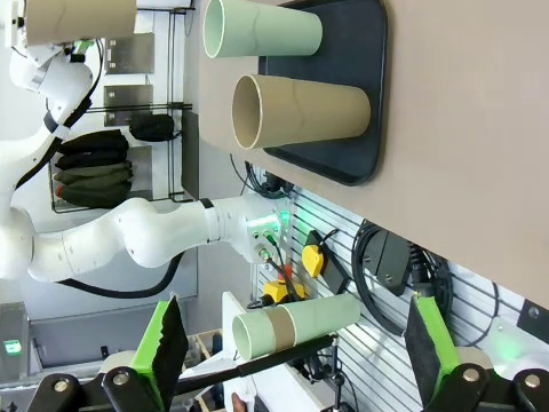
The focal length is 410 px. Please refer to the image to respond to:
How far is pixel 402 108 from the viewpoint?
0.45 m

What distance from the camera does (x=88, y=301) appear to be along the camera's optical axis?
4058 millimetres

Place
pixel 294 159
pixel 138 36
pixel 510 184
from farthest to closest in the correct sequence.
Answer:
pixel 138 36 → pixel 294 159 → pixel 510 184

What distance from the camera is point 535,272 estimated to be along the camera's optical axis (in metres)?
0.32

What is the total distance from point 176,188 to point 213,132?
11.790 ft

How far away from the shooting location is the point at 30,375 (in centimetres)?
354.5

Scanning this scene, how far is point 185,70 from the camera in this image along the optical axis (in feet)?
13.66

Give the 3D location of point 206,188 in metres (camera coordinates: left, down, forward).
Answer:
(0.649, -0.167, 3.881)

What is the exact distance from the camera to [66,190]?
3676 millimetres

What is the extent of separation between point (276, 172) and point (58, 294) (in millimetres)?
4022

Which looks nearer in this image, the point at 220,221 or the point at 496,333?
the point at 496,333

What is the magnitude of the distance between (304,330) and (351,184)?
1.076 ft

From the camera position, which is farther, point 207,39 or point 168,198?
point 168,198

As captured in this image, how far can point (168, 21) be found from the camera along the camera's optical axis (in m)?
3.96

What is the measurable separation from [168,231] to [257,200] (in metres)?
0.24

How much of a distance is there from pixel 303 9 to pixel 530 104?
40.5 cm

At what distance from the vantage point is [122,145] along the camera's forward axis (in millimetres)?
3850

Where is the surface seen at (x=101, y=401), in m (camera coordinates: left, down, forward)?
(0.048, 0.054, 0.097)

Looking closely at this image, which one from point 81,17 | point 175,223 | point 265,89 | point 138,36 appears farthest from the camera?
point 138,36

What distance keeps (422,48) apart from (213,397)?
335.7 cm

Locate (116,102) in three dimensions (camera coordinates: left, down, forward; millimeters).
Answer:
(1649, -1062, 3958)

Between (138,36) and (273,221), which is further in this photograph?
(138,36)

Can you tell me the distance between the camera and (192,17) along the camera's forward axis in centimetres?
394.1
